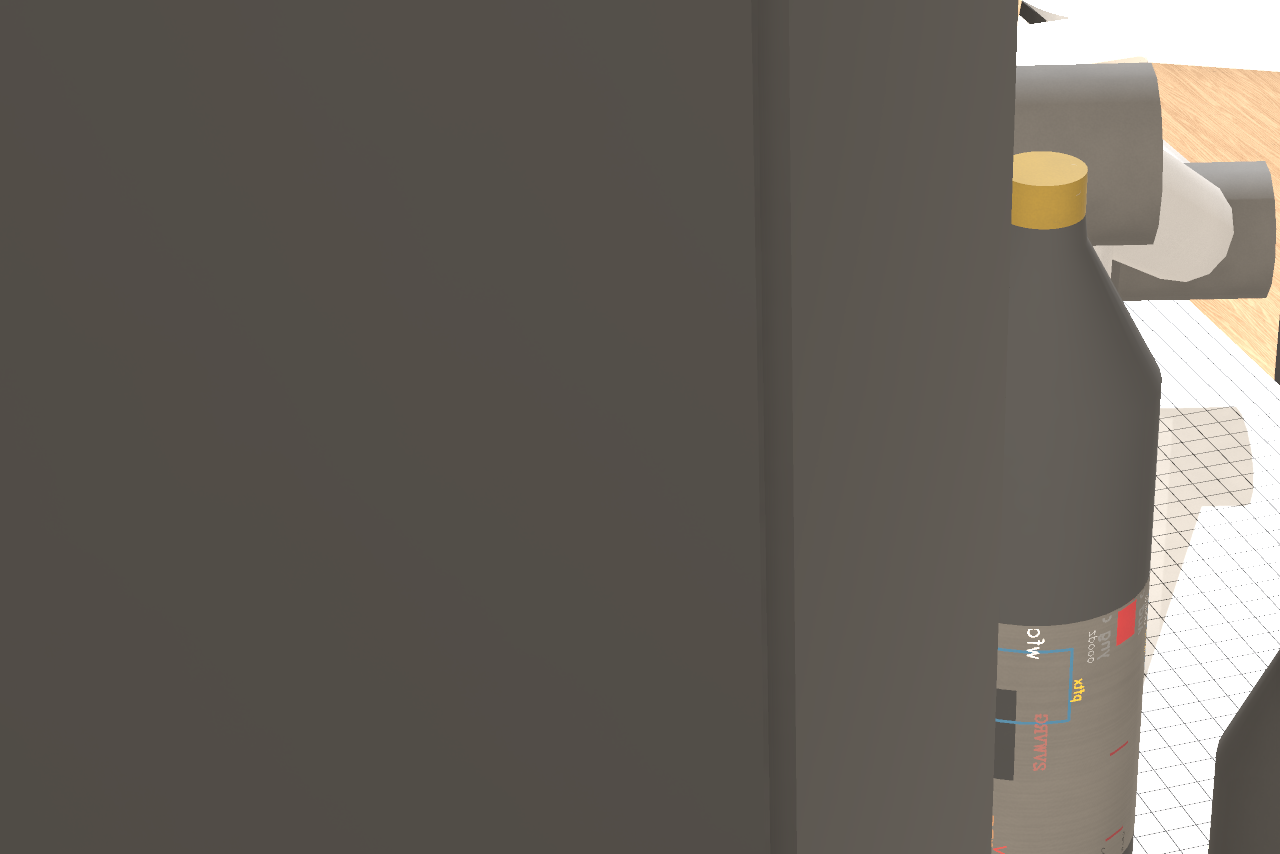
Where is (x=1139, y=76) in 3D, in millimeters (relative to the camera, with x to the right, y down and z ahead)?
(190, -133, 1055)

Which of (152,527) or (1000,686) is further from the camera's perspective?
(1000,686)

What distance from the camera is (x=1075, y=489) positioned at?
0.953m

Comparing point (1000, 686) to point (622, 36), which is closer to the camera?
point (622, 36)

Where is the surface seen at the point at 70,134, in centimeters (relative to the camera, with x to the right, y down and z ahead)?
(-15.2, -7.8, 74.1)

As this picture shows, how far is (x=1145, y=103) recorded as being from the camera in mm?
1045

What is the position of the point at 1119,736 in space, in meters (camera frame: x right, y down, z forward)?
(0.176, 0.113, 1.017)

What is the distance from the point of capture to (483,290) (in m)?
0.703

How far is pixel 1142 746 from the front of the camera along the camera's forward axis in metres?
1.178

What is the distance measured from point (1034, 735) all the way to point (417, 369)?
364 mm

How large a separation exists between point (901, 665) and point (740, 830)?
8.3 cm

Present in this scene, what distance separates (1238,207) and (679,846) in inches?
28.74

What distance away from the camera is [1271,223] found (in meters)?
1.389

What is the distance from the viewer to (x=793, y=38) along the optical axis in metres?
0.638

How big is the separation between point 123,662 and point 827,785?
0.713 ft

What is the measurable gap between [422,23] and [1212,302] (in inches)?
118.42

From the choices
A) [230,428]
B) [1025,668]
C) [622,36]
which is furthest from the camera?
[1025,668]

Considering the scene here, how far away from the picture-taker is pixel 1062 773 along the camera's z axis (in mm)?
1010

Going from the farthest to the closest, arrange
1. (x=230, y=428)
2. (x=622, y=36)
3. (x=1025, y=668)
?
(x=1025, y=668)
(x=230, y=428)
(x=622, y=36)

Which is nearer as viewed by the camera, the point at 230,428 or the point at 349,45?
the point at 349,45

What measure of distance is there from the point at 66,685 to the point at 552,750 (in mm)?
169

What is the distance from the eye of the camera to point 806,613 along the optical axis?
0.718 meters

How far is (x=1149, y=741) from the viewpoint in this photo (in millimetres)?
1181
